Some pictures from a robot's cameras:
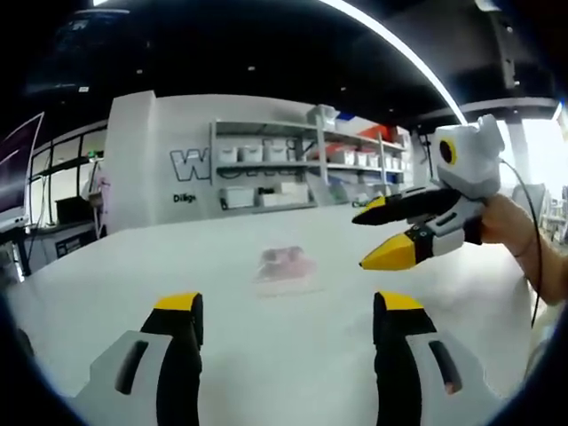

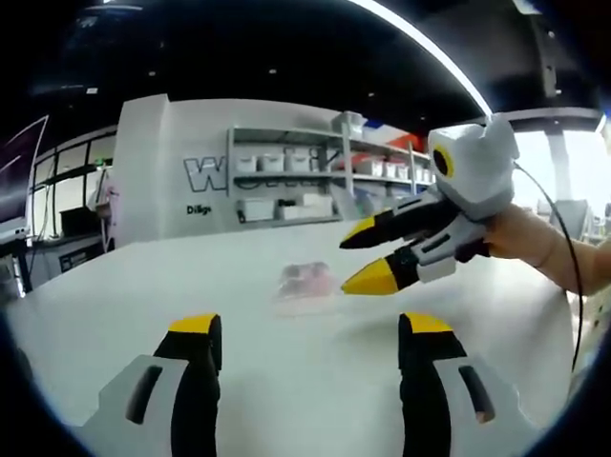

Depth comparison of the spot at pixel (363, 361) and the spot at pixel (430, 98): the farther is the spot at pixel (430, 98).
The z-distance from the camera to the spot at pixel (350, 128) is 2.8 metres.
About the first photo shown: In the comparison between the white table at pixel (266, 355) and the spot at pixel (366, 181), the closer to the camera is the white table at pixel (266, 355).
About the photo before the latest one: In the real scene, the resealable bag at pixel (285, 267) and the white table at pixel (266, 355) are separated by 0.2 metres, point to point.
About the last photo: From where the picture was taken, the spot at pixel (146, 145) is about 1.9 metres away.
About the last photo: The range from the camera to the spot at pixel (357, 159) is 3.3 metres.
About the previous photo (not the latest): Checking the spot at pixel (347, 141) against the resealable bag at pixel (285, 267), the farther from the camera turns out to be the spot at pixel (347, 141).
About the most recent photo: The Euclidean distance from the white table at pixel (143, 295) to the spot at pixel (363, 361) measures 0.4 metres.
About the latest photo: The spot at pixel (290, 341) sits 0.2 metres from the camera.
